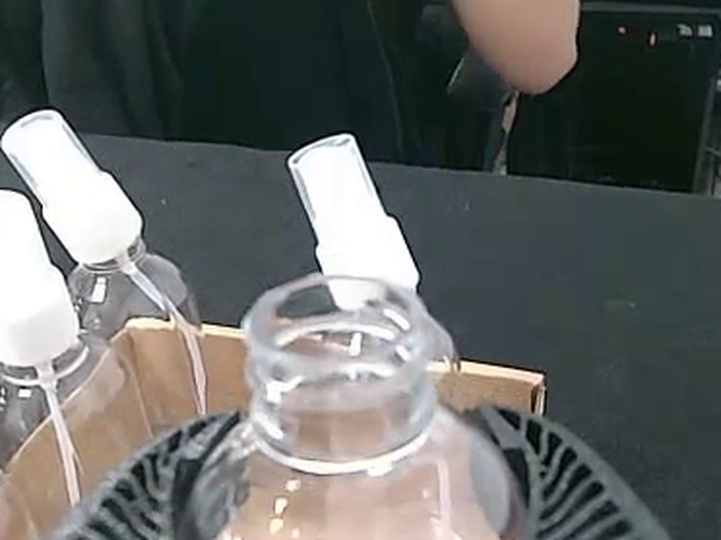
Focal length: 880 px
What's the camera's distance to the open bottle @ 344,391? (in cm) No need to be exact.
Around 10 centimetres
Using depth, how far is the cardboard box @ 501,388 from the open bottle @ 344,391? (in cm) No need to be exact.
Around 17 centimetres
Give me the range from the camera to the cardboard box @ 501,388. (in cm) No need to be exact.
Around 27 centimetres
